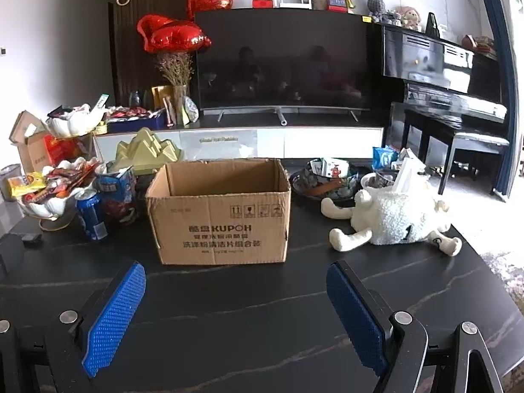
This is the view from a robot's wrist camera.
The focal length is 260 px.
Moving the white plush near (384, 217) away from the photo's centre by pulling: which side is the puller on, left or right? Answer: Right.
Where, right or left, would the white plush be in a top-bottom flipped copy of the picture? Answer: Right.
